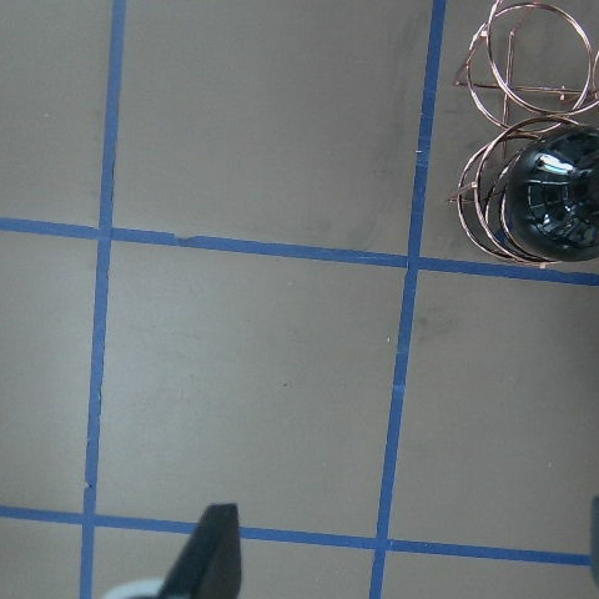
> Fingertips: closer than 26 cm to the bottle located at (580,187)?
yes
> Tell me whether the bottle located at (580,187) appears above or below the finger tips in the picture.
above
